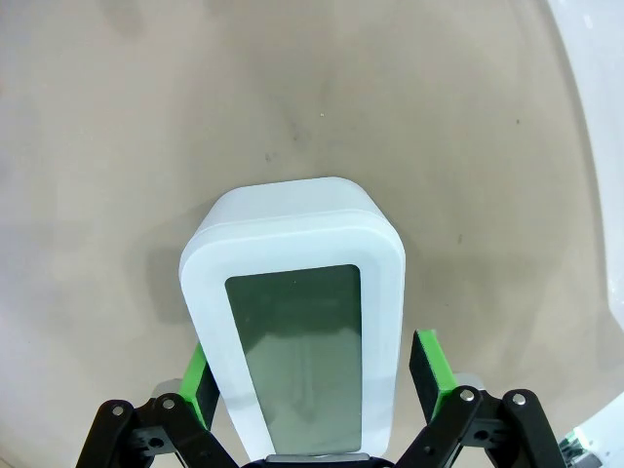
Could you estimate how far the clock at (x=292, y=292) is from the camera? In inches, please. 4.1
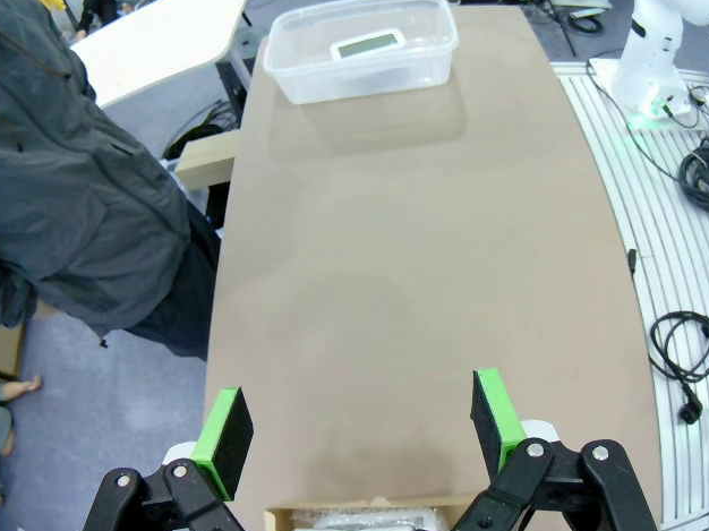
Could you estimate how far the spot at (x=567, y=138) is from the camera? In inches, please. 23.1
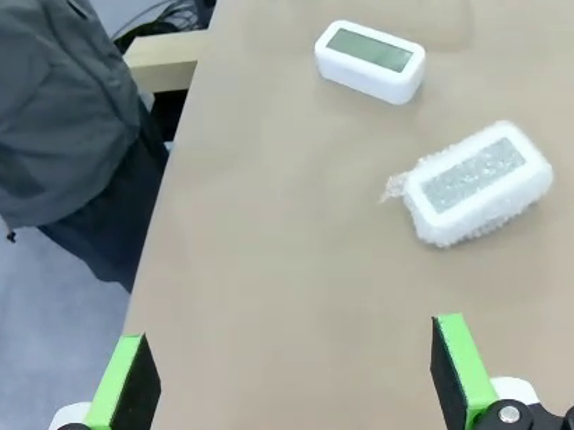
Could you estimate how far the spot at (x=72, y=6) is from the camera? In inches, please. 25.1
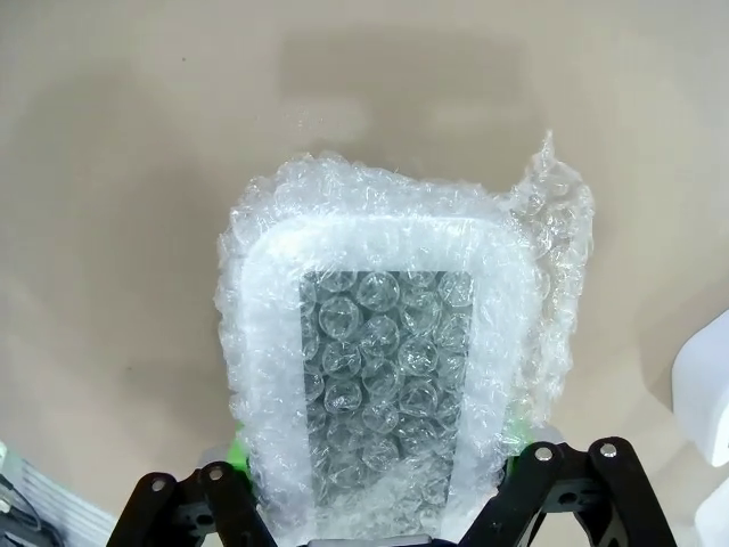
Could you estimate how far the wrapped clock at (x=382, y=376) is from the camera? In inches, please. 3.7
